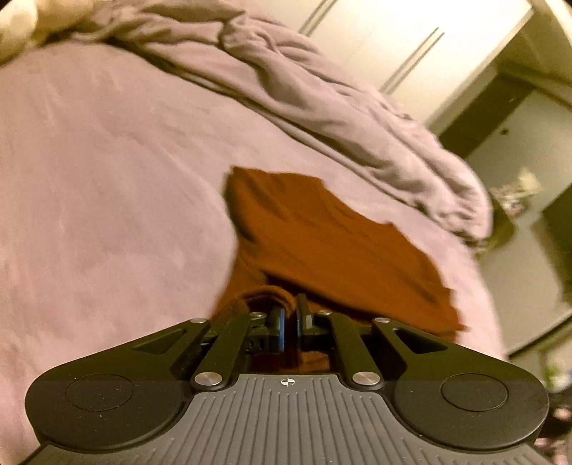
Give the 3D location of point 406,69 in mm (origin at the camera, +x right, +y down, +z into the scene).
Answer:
(958, -1348, 1687)

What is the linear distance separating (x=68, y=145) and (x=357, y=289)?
40.8 cm

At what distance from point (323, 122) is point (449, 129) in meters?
3.881

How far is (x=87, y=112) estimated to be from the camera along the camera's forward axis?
27.2 centimetres

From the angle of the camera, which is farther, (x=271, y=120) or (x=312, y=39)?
(x=312, y=39)

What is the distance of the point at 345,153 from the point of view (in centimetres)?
60.2

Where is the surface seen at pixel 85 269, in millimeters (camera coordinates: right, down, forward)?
(-170, 26, 180)

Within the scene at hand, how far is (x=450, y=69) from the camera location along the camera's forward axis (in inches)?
61.72

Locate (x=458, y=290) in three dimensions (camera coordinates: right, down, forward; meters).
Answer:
(0.418, 0.125, 0.548)

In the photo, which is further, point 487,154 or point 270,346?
point 487,154

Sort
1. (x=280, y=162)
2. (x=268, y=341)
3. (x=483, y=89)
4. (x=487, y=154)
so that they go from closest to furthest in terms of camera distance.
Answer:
1. (x=268, y=341)
2. (x=280, y=162)
3. (x=487, y=154)
4. (x=483, y=89)

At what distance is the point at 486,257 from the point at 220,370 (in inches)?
107.55

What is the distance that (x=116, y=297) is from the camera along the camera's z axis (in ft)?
0.608

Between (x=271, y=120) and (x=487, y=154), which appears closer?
(x=271, y=120)

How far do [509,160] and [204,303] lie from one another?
3.219 metres

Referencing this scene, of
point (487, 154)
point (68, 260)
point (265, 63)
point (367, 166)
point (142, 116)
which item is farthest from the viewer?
point (487, 154)

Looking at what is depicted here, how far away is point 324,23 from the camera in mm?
1548

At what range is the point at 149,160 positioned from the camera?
293 millimetres

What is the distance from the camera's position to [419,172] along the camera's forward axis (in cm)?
65.5

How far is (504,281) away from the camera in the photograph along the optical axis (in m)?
1.708

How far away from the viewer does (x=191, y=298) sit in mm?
226

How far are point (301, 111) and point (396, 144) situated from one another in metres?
0.267

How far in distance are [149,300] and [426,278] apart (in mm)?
471
